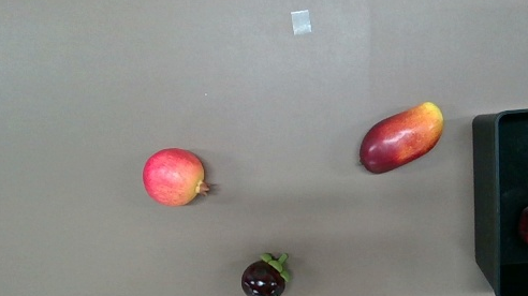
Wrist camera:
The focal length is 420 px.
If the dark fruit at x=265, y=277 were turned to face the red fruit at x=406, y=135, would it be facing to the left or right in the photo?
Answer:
right
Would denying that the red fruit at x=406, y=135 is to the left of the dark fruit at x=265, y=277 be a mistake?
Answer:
no
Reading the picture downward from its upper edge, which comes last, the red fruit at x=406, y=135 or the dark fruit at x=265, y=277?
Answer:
the dark fruit
